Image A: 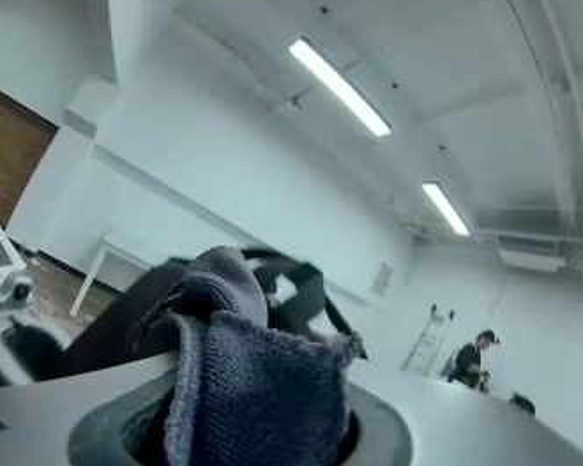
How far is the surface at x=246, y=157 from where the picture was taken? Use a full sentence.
Seen from the camera, the surface at x=246, y=157 lies at a depth of 3.28 meters.
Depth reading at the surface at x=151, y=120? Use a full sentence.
From the look of it, the surface at x=151, y=120 is 2.61 meters from the camera.
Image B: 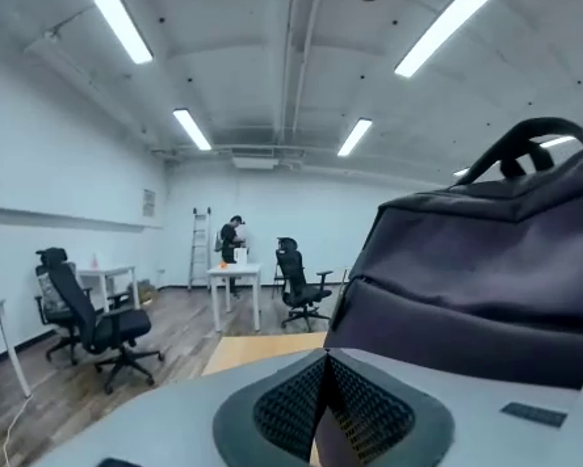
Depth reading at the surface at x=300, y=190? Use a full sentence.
The surface at x=300, y=190 sits 4.62 meters from the camera.
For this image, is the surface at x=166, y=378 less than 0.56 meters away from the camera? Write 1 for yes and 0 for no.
0
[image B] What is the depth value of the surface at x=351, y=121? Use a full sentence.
From where the picture was taken, the surface at x=351, y=121 is about 3.72 meters away.
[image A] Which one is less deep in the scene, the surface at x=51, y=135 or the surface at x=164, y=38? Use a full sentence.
Between the surface at x=164, y=38 and the surface at x=51, y=135, the nearer to the camera turns out to be the surface at x=51, y=135.
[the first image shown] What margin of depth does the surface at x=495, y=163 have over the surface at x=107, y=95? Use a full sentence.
The depth of the surface at x=495, y=163 exceeds that of the surface at x=107, y=95 by 0.72 meters.
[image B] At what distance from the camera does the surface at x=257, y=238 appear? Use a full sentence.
The depth of the surface at x=257, y=238 is 4.47 meters.
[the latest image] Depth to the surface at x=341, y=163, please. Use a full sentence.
Looking through the camera, the surface at x=341, y=163 is about 4.45 meters away.
